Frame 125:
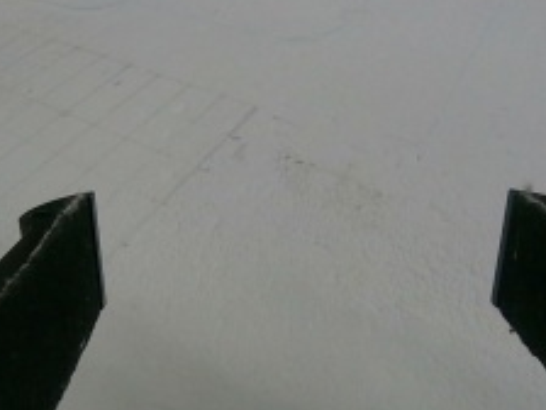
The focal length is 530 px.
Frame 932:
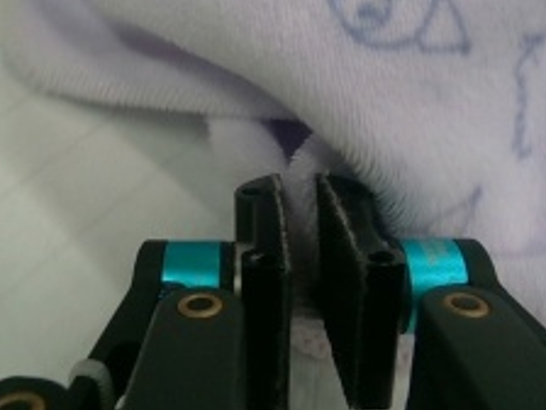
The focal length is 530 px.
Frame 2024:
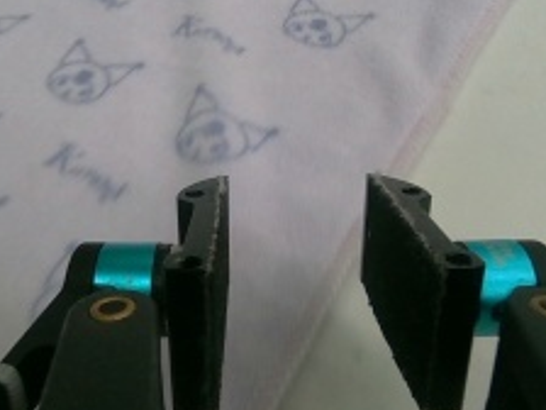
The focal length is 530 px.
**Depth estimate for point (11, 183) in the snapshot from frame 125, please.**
about 21.3 cm

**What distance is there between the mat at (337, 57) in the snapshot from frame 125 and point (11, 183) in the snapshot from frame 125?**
about 17.1 cm

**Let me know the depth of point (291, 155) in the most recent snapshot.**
about 14.8 cm

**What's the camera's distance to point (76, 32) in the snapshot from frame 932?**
about 13.2 cm

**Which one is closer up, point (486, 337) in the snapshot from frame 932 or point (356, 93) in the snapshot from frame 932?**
point (486, 337) in the snapshot from frame 932

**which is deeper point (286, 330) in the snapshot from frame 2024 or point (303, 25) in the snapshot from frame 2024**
point (303, 25) in the snapshot from frame 2024

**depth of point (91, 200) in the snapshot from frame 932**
about 11.8 cm

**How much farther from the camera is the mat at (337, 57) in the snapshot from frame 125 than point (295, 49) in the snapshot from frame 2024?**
10.9 cm

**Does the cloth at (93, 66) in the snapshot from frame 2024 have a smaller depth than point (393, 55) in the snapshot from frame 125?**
yes

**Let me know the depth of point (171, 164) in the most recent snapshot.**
about 13.9 cm

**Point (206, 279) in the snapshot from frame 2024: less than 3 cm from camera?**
no

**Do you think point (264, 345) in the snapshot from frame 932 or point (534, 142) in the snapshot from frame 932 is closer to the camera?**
point (264, 345) in the snapshot from frame 932

